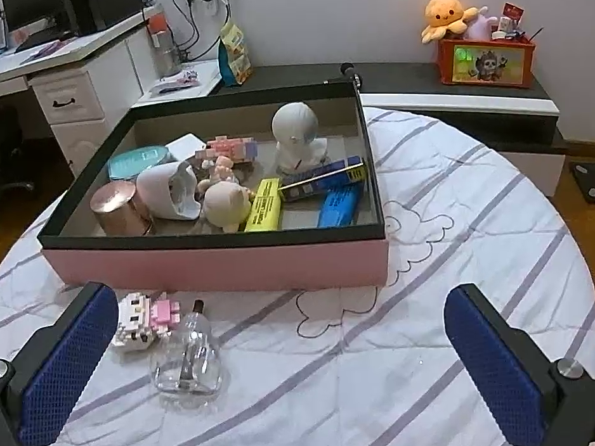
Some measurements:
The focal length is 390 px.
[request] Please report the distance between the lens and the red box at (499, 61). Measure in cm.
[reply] 109.1 centimetres
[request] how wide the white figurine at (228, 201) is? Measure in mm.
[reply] 40 millimetres
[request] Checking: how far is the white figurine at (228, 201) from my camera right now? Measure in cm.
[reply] 31.7 centimetres
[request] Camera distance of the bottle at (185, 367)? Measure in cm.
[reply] 23.6 centimetres
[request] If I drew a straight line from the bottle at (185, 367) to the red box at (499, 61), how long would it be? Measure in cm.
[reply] 126.3 centimetres
